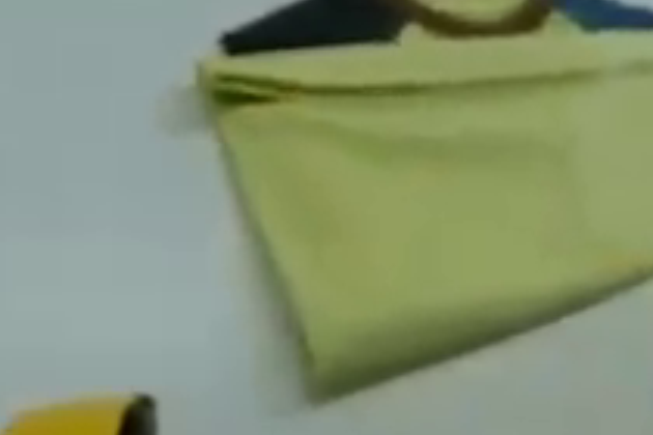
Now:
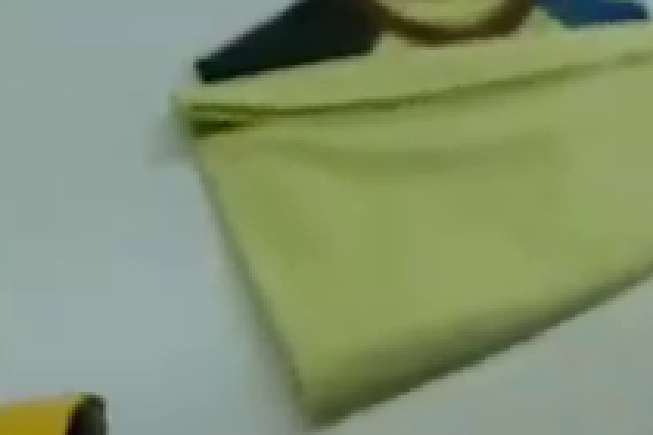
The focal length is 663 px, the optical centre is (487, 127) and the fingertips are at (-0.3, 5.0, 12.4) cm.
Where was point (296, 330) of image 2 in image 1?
[310, 305]
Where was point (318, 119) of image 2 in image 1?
[342, 100]
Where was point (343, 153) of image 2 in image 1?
[365, 136]
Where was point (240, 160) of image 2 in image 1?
[262, 135]
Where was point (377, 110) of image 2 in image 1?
[400, 96]
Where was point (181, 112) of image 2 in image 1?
[206, 83]
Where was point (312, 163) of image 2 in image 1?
[333, 143]
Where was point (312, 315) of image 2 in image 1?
[327, 291]
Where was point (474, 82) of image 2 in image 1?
[494, 76]
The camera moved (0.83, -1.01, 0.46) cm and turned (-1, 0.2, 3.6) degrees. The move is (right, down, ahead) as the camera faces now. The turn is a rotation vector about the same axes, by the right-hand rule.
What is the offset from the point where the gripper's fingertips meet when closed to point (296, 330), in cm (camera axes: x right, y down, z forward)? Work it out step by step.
Match in image 1: (310, 305)
Lens distortion: too large to triangulate
Estimated depth ≈ 23.6 cm
Right of the camera ≈ -7.2 cm
Down from the camera ≈ 7.7 cm
Offset = (right, down, depth) − fingertips = (-7.2, 7.7, 23.6) − (-0.3, 5.0, 12.4) = (-6.9, 2.7, 11.2) cm
Would the fingertips close on that exact spot? no
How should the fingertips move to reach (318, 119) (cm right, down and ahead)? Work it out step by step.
Match in image 1: (342, 100)
Lens distortion: small
Without the rotation = (342, 100) rotated by (1, -0.2, -3.6) degrees = (338, 98)
Shift in y = 98 − 119 = -21 px
Pixels from centre = 98 − 127 = -29 px
Depth = (focal length × move down − pixels from centre × move ahead) / shift = (663 × (-1.01) − (-29) × 0.46) / (-21) = (-669.63 − (-13.34)) / (-21) = -656.29 / (-21) = 31.3 cm
Right of the camera = (x − centre x) × depth / focal length = (318 − 487) × 31.3 / 663 = -8.0 cm
Down from the camera = (y − centre y) × depth / focal length = (119 − 127) × 31.3 / 663 = -0.4 cm
Offset = (right, down, depth) − fingertips = (-8.0, -0.4, 31.3) − (-0.3, 5.0, 12.4) = (-7.7, -5.4, 18.9) cm
Would the fingertips close on that exact spot? no
